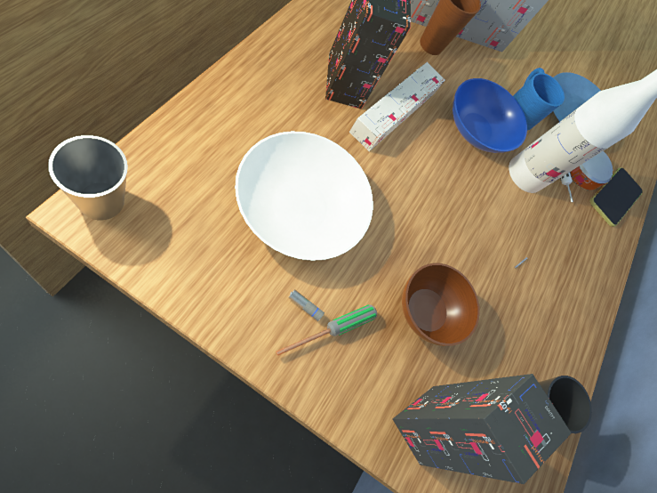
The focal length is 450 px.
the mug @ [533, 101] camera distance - 78.8 centimetres
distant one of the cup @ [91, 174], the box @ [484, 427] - the cup
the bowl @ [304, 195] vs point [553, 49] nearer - the bowl @ [304, 195]
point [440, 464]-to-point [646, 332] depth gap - 23.5 centimetres
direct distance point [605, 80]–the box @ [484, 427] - 92.3 centimetres
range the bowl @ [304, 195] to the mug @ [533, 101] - 46.0 centimetres
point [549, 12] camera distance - 101.1 centimetres
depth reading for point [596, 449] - 68.5 centimetres
